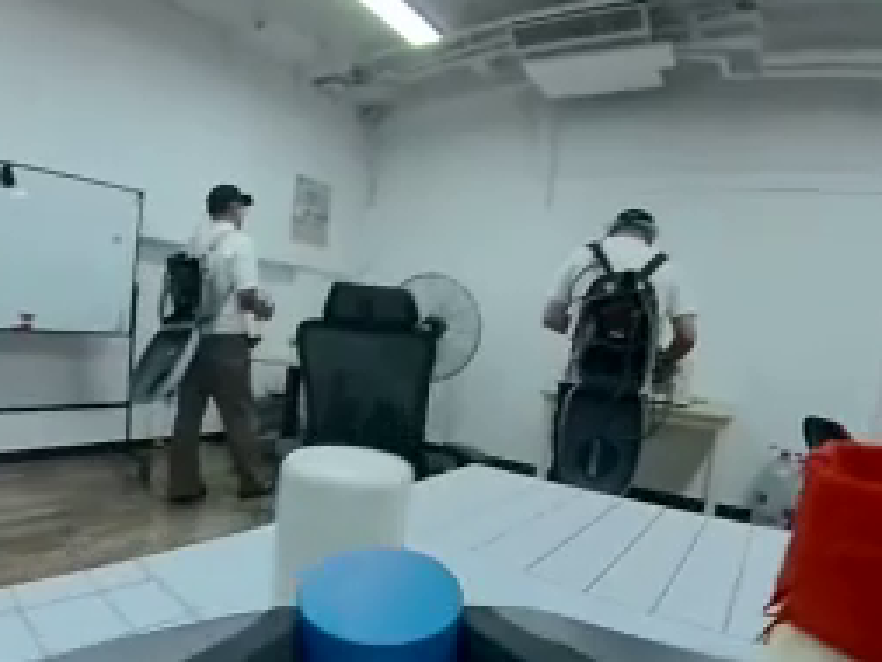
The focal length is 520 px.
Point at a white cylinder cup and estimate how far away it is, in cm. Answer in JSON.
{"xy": [346, 493], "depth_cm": 21.8}
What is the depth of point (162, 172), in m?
3.269
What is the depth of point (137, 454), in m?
3.193
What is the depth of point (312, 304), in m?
4.494
